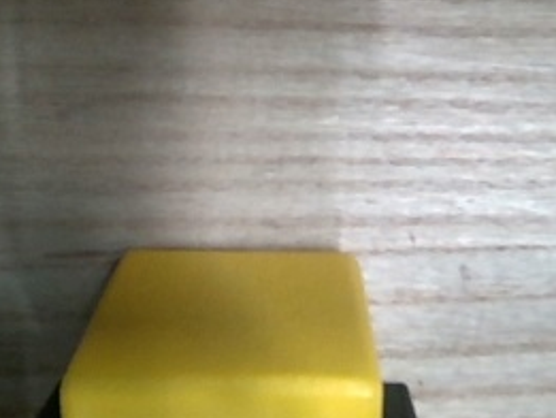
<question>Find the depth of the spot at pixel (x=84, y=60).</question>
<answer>16.0 cm.</answer>
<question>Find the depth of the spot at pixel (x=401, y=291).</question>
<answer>17.9 cm.</answer>
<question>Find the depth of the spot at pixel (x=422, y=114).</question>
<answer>16.8 cm.</answer>
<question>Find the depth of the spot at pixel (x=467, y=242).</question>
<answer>17.7 cm.</answer>
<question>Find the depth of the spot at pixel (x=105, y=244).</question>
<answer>17.1 cm.</answer>
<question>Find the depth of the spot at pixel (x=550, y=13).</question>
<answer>16.5 cm.</answer>
